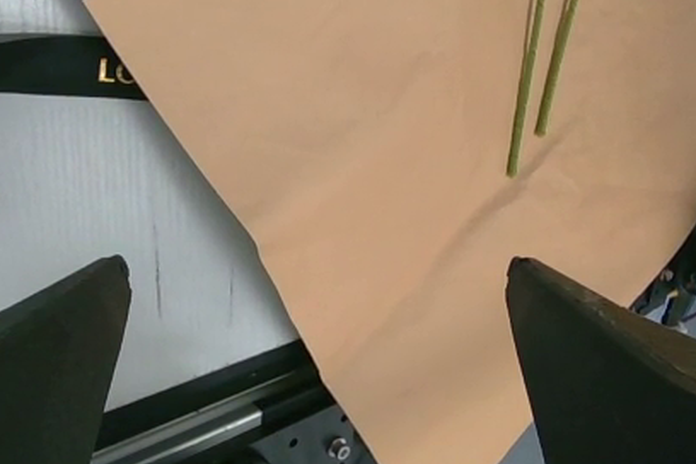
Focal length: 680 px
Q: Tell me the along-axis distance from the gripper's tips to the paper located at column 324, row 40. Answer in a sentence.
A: Depth-wise, along the approach, the paper lies in front of the fingers by 17.6 cm.
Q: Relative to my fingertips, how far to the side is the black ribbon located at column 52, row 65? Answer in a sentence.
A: For the fingers to line up with the black ribbon located at column 52, row 65, the hand should shift 9.8 cm left.
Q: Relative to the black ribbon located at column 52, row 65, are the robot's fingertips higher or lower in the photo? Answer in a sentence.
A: In the photo, the robot's fingertips appear lower than the black ribbon located at column 52, row 65.
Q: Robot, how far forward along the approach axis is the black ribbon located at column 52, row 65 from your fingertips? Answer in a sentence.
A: Along where the gripper points, the separation between its tips and the black ribbon located at column 52, row 65 is 11.4 cm.
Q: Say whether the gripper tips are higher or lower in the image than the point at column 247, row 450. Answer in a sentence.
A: In the image, the gripper tips appear higher than the point at column 247, row 450.
